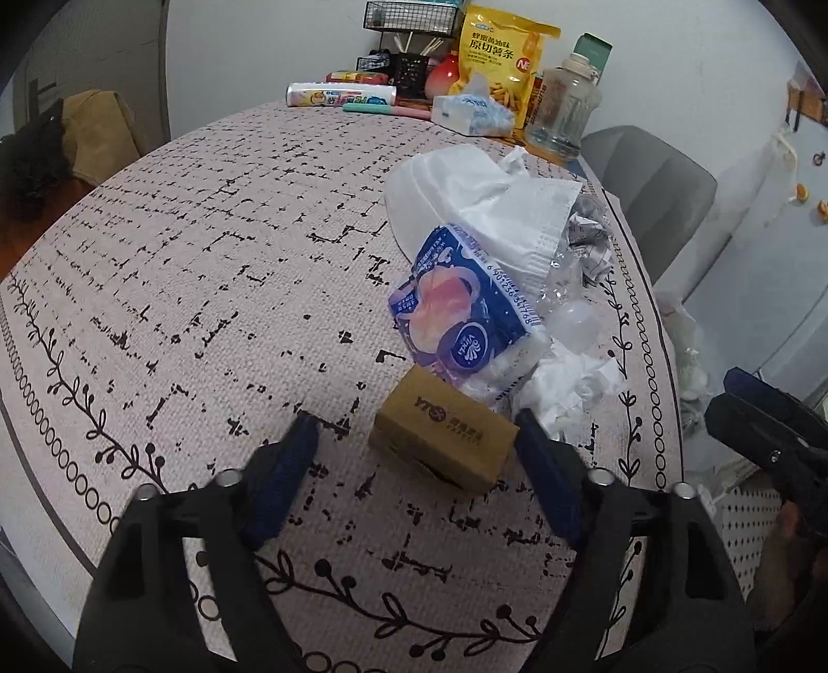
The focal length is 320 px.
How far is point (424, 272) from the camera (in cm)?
14.2
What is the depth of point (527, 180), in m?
0.148
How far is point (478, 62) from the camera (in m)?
0.481
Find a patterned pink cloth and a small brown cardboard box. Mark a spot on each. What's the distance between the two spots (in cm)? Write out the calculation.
Patterned pink cloth: pixel (211, 295), depth ~ 15.6 cm
Small brown cardboard box: pixel (427, 421), depth ~ 10.2 cm
Offset in the image plane ~ 13.1 cm
Depth offset = 15.6 - 10.2 = 5.4 cm
Straight-line distance = sqrt(offset in the image plane**2 + depth offset**2) = sqrt(13.1**2 + 5.4**2) = 14.2 cm
